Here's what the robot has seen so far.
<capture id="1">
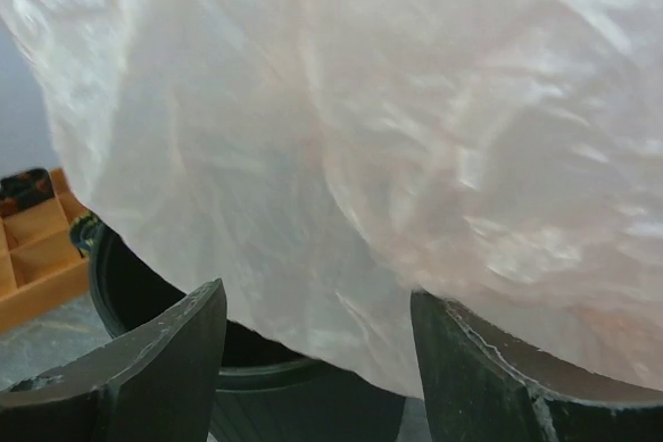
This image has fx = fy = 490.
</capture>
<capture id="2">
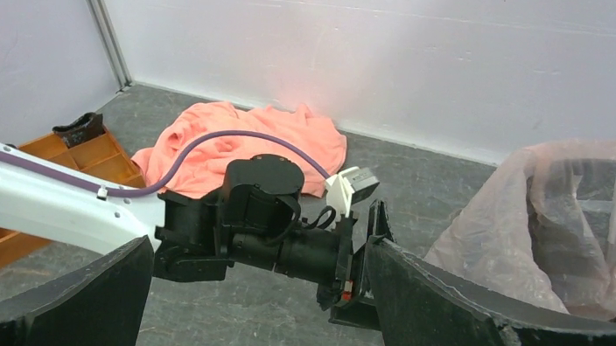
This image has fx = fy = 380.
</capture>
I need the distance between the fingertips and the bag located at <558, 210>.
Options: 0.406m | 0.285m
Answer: 0.285m
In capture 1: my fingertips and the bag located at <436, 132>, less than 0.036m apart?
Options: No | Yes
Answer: No
